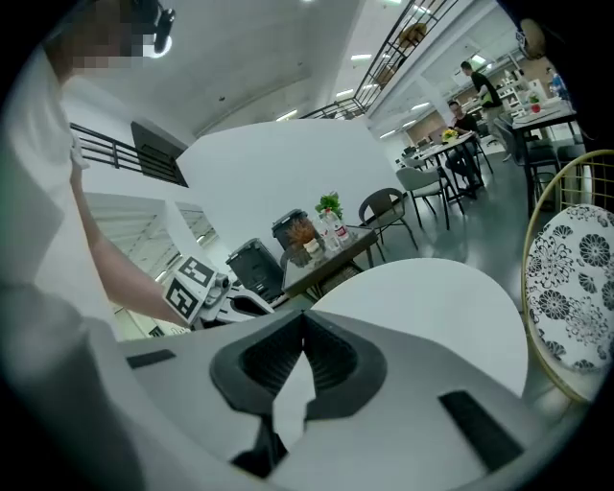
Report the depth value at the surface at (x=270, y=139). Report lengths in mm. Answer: Somewhere near 2490 millimetres.
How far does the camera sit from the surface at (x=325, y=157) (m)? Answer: 2.586 metres.
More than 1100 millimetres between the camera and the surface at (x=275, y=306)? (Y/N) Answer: Y
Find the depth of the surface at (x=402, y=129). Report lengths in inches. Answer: Around 140.9 inches.
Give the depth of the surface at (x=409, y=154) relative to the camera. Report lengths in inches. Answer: Looks like 138.0 inches.
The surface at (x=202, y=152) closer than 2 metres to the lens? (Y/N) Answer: N
